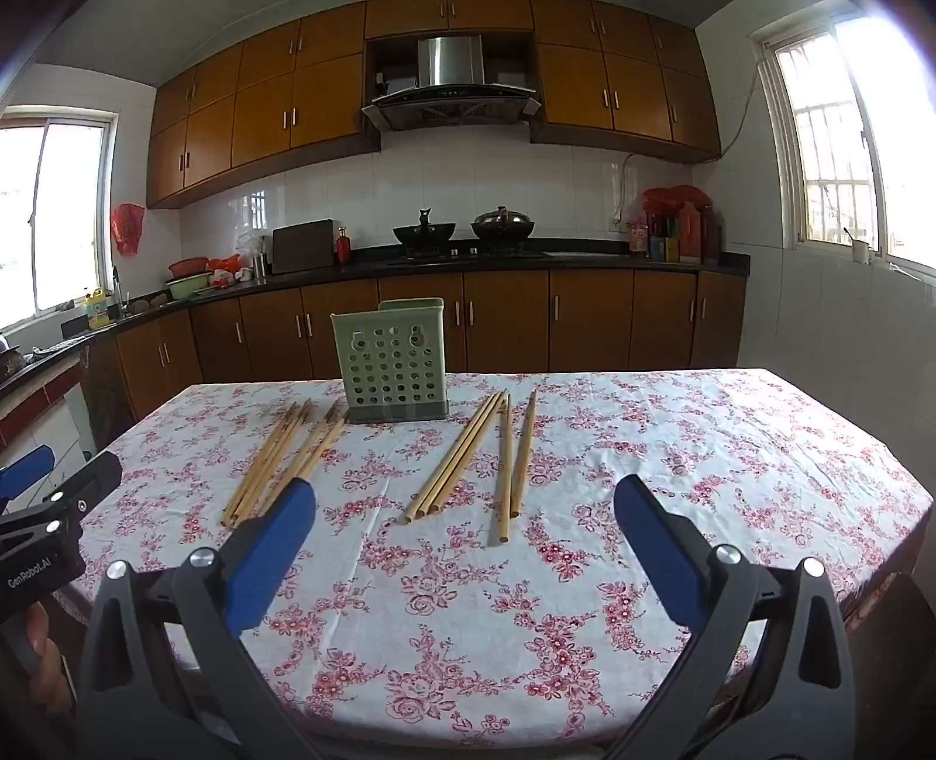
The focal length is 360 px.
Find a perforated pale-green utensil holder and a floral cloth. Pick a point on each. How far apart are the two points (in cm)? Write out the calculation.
Perforated pale-green utensil holder: at (391, 352), depth: about 40.3 cm
Floral cloth: at (427, 632), depth: about 17.7 cm
Difference across the image: about 19.4 cm
Depth difference = 40.3 - 17.7 = 22.6 cm
Straight-line distance = sqrt(difference across the image^2 + depth difference^2) = sqrt(19.4^2 + 22.6^2) = 29.8 cm
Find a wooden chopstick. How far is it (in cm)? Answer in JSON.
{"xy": [531, 404], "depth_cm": 46.6}
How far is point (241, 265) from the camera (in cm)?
186.3
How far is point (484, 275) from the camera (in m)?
1.464
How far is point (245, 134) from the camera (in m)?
1.327
